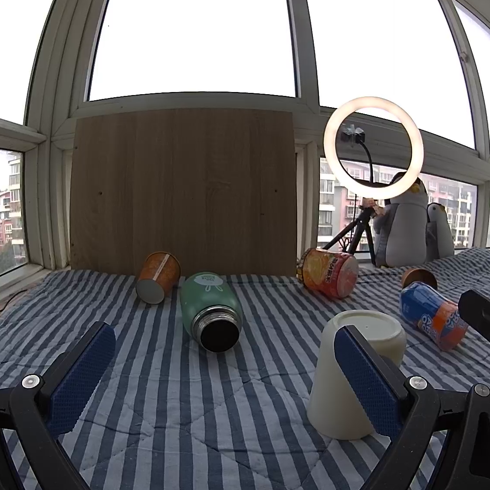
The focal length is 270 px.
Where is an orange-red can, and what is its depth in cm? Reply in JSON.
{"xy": [330, 273], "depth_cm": 43.8}
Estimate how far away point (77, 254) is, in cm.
57.7
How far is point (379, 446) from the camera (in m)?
0.141
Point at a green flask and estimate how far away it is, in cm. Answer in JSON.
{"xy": [211, 314], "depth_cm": 29.2}
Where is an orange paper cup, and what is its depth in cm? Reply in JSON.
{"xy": [158, 276], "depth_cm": 42.7}
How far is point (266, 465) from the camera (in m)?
0.144
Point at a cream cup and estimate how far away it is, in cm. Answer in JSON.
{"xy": [333, 387], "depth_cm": 16.4}
